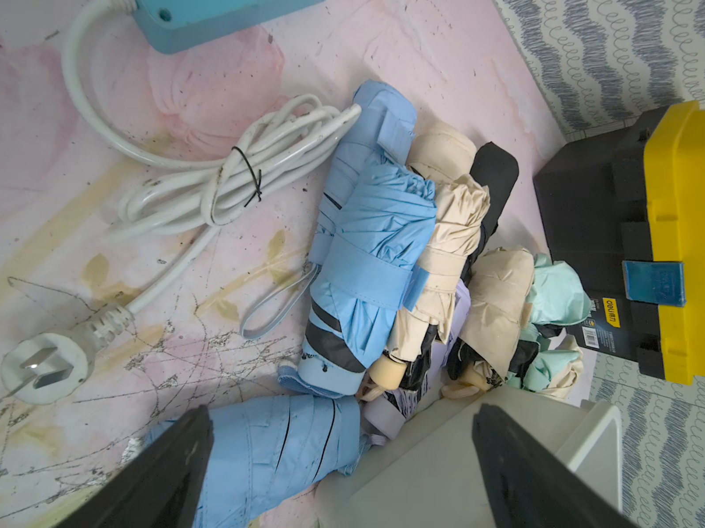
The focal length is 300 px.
Between the mat seen at (x=64, y=115) and the blue umbrella seen at (x=275, y=448), what's closest to the camera? Answer: The mat
Next: depth of the spot at (x=513, y=229) minus depth of the spot at (x=463, y=330). Answer: About 11.6 cm
Where along the depth axis is the spot at (x=635, y=388), counting from the camera? Answer: About 68.4 cm
